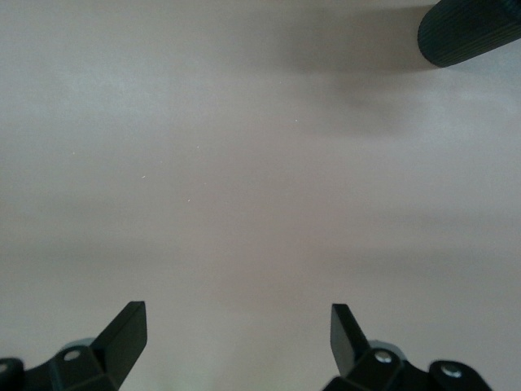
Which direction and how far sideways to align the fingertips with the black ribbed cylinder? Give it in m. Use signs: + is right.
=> 0.249
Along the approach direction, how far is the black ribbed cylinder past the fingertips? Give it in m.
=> 0.238
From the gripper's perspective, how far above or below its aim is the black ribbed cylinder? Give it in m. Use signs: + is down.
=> -0.234
